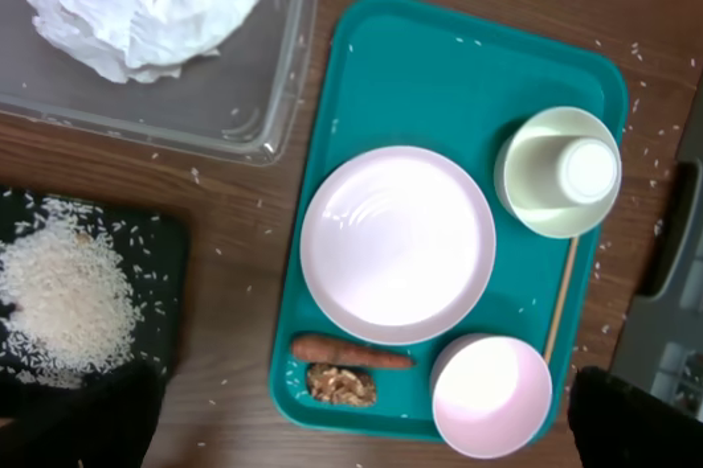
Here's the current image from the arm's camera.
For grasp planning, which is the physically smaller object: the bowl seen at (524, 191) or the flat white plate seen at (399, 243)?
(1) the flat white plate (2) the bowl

(2)

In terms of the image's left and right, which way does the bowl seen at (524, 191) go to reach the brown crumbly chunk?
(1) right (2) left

(2)

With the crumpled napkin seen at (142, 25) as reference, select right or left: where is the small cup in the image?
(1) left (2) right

(2)

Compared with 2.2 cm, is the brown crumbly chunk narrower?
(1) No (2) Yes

(1)

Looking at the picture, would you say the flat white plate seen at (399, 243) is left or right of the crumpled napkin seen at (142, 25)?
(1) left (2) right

(2)

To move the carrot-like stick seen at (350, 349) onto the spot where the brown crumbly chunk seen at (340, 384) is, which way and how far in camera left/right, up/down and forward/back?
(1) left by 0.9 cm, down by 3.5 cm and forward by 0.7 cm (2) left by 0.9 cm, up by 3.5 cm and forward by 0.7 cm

(1)

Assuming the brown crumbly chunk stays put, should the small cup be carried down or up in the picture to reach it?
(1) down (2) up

(1)

